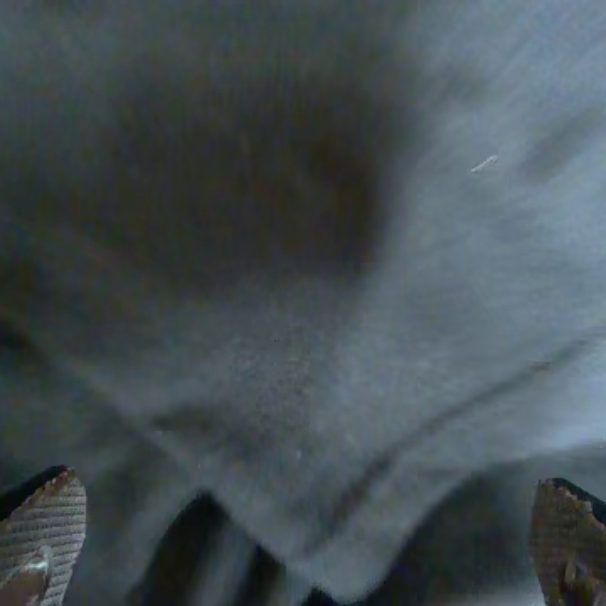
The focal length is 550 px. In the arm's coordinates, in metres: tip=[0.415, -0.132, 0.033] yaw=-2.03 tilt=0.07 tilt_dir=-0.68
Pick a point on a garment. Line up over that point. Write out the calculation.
Garment: at (330, 266)
Going straight down, the gripper lands at: (305, 377)
Gap right in the image ≈ 0.005 m
Gap up in the image ≈ 0.029 m
Image right, in the arm's axes = (cos(yaw), sin(yaw)) = (cos(-2.03), sin(-2.03)) = (-0.443, -0.896)
Image up, in the arm's axes = (-sin(yaw), cos(yaw)) = (0.896, -0.443)
Move = gap right × image right + gap up × image up = 0.005 × (-0.443, -0.896) + 0.029 × (0.896, -0.443) = (0.024, -0.017) m
Target = tip + move = (0.415, -0.132) + (0.024, -0.017) = (0.439, -0.149) m
Length of the move = √(0.024² + (-0.017)²) = 0.029 m
Lined up before moving (within 0.02 m)? 0.029 ≥ 0.02, so no
